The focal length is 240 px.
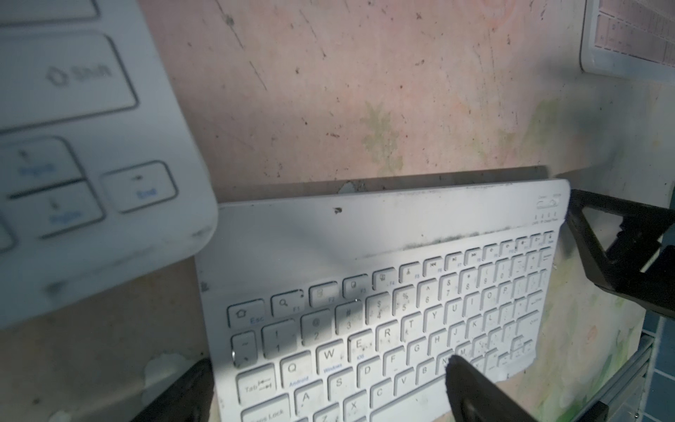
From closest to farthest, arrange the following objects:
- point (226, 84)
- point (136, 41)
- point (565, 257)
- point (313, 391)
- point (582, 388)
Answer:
point (136, 41) → point (226, 84) → point (313, 391) → point (565, 257) → point (582, 388)

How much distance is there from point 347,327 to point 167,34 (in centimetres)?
12.0

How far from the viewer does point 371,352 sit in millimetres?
117

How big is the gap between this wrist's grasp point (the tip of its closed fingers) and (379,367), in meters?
0.04

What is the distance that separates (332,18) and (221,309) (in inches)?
4.44

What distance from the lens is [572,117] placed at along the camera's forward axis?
185 mm

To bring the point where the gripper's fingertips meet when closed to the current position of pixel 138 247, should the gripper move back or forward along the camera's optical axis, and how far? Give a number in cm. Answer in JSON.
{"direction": "back", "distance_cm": 3.1}

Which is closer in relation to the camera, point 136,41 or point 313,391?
point 136,41

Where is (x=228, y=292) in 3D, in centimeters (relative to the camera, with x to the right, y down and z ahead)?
(-3.7, 2.3, 8.5)

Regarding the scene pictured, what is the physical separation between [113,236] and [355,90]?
98 millimetres

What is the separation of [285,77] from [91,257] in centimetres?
8.0

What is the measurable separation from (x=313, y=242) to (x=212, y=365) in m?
0.06

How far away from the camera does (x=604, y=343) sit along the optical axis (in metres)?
0.32

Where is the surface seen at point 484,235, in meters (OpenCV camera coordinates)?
(0.090, 0.006, 0.139)

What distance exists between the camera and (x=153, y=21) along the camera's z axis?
7.1 cm

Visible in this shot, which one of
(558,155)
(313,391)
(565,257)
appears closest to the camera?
(313,391)

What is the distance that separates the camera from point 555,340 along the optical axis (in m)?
0.24

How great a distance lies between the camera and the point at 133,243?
6.4cm

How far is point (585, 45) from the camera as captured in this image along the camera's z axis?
0.17 m

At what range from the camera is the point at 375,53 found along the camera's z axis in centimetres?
10.4

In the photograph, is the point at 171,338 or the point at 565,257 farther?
the point at 565,257

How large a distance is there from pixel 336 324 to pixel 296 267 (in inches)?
1.29

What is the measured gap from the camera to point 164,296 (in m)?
0.08

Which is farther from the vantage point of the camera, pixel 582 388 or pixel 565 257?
pixel 582 388

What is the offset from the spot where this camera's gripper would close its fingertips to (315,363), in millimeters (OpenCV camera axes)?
(-7, 7, 9)

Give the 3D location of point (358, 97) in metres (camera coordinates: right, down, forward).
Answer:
(0.012, -0.052, 0.104)

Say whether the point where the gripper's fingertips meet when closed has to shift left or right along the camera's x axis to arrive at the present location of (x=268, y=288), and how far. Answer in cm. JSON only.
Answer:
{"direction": "left", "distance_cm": 2.4}
